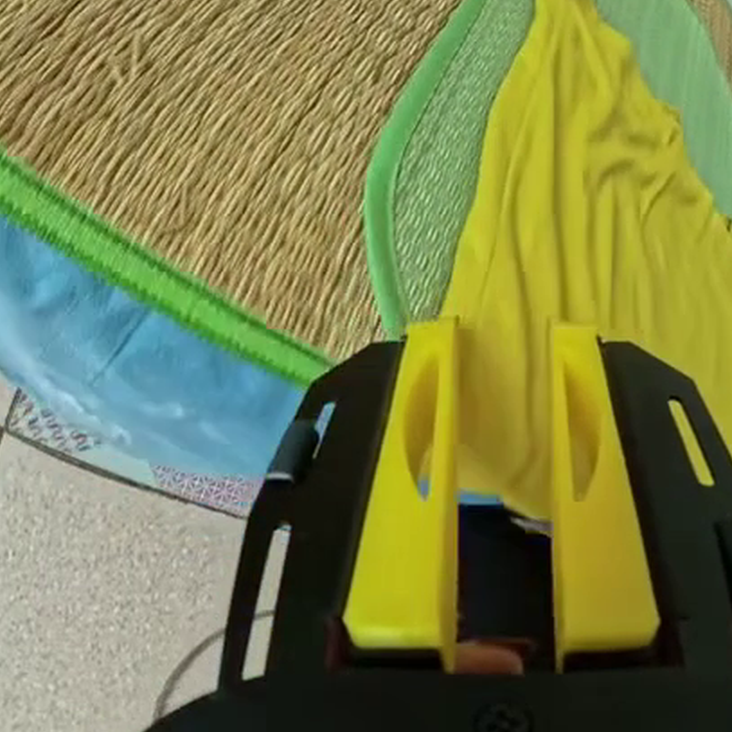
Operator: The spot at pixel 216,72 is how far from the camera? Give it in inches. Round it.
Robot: 9 in
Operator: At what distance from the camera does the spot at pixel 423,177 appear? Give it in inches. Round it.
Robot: 12 in
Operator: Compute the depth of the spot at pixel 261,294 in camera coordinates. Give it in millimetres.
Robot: 252 mm
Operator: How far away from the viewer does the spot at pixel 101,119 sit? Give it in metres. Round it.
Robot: 0.20 m
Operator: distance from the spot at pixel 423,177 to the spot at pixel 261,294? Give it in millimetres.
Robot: 135 mm
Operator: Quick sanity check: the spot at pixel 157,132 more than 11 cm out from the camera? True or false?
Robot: true
